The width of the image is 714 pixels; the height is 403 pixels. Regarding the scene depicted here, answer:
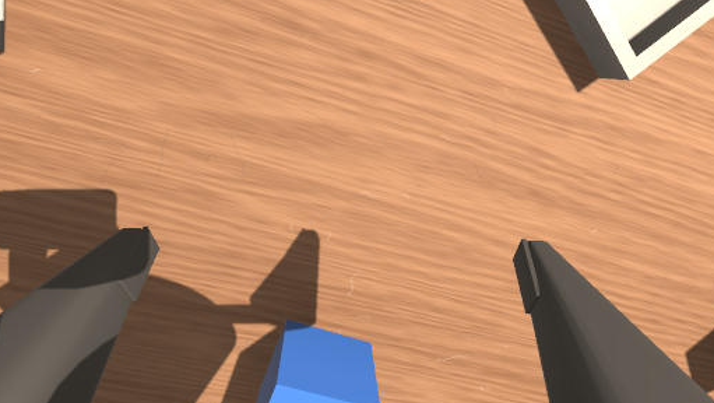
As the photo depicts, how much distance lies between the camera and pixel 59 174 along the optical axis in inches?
8.63

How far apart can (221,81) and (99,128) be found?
63 mm

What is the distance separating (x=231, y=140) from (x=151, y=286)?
0.09 metres

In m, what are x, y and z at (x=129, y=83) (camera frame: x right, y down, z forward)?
(-0.107, -0.056, 0.208)

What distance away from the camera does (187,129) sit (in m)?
0.22

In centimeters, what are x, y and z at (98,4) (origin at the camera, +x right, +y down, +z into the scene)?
(-11.5, -8.8, 19.7)

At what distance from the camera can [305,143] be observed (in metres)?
0.22

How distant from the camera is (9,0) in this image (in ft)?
0.64

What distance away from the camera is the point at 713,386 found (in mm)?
292

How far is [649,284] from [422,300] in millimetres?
144

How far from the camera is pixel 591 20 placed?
0.629 ft

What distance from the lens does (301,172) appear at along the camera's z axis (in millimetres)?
226

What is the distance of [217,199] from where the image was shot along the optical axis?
228 mm

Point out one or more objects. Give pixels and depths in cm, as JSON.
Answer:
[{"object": "cube", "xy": [316, 391], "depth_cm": 20.8}]

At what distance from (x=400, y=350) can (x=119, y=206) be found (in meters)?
0.18
